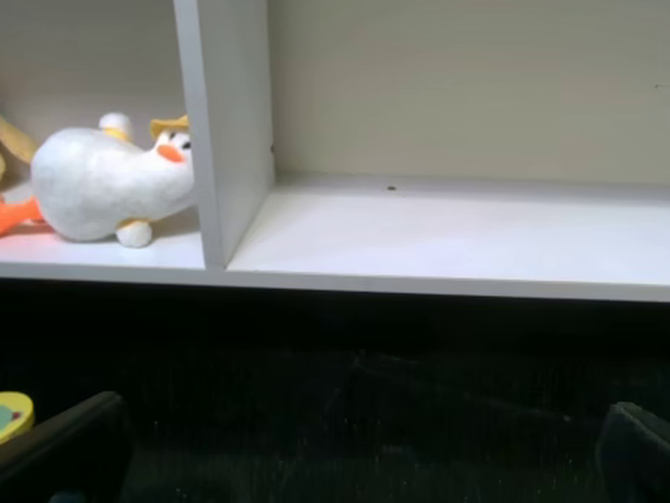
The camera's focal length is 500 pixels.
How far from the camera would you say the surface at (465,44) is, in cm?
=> That's 42.6 cm.
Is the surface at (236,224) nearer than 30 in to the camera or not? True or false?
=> True.
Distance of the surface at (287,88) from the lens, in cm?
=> Maybe 45.7 cm.
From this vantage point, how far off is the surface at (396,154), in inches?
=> Approximately 18.7 in.
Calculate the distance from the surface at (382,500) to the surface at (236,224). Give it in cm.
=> My estimate is 19.6 cm.
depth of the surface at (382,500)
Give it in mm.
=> It's about 272 mm away.
